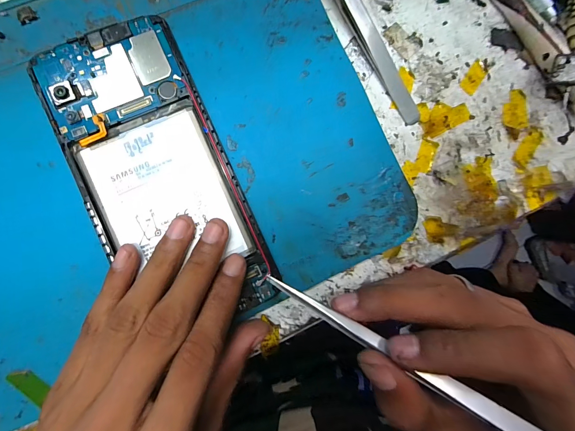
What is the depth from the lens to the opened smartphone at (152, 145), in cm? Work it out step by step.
Edges: (117, 22), (243, 310)
Actual size parallel to the image plane ≈ 15.6 cm
Size in pixels = √((243 - 117)² + (310 - 22)²) = 314 px
Focal length ≈ 290 px
Distance from the camera = focal length · actual size / size in pixels = 290 · 15.6 / 314 = 14.4 cm
